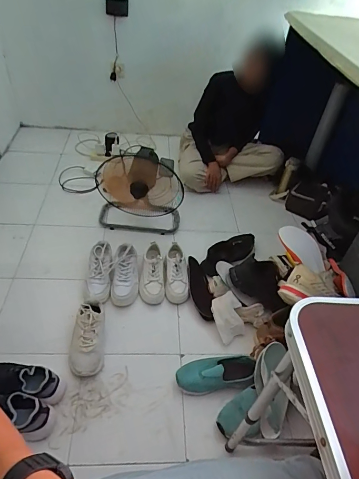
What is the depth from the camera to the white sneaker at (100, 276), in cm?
122.7
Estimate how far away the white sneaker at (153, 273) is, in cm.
127.4
